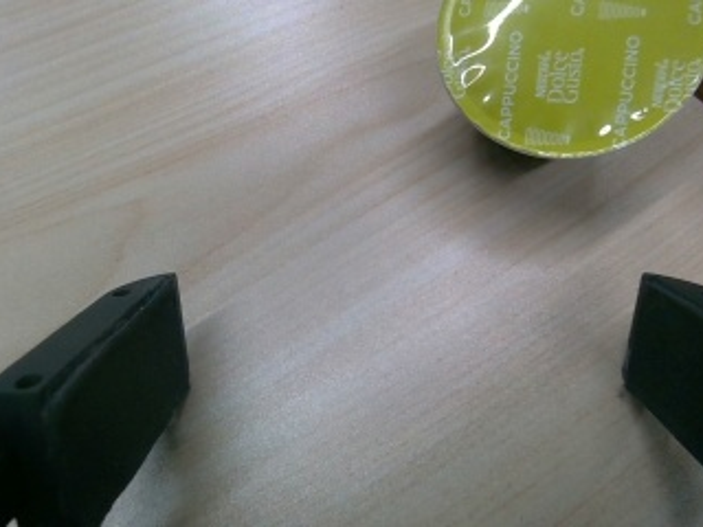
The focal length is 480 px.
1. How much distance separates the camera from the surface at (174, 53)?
That's 14.8 centimetres.
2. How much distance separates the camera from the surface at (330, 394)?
That's 10.6 centimetres.
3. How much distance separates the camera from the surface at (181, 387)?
That's 8.9 centimetres.
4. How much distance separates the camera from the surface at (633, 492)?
That's 9.7 centimetres.
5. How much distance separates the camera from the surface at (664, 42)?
That's 9.2 centimetres.
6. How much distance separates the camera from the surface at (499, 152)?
That's 13.3 centimetres.
